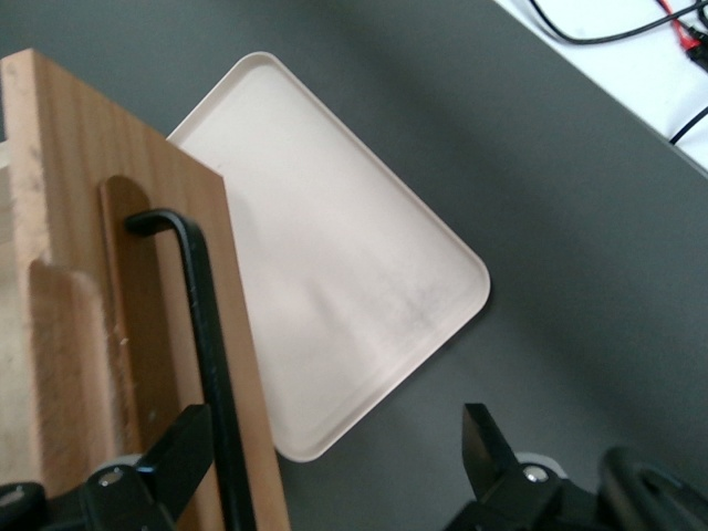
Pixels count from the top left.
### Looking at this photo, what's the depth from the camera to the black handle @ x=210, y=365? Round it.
about 17 centimeters

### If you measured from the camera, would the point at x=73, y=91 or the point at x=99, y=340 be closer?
the point at x=99, y=340

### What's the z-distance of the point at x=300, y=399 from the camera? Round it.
about 43 centimeters

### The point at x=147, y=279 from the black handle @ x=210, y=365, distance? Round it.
about 5 centimeters

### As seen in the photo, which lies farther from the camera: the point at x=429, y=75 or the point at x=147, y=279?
the point at x=429, y=75

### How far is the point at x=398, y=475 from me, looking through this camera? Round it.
about 40 centimeters

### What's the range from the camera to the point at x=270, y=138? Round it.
about 48 centimeters

